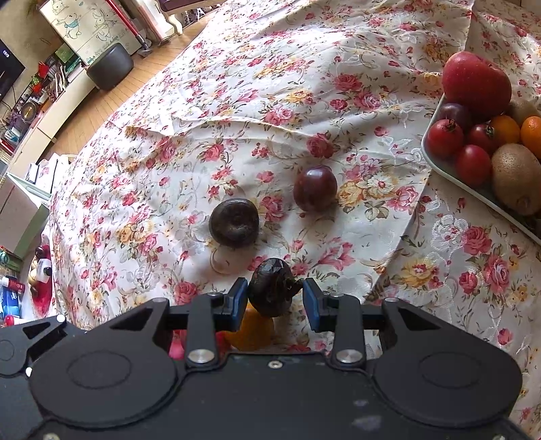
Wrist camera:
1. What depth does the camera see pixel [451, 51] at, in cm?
About 22.6 cm
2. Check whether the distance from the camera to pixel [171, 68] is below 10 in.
Nope
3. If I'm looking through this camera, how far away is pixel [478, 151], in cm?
About 14.6 cm
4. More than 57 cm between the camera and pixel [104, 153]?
Nope
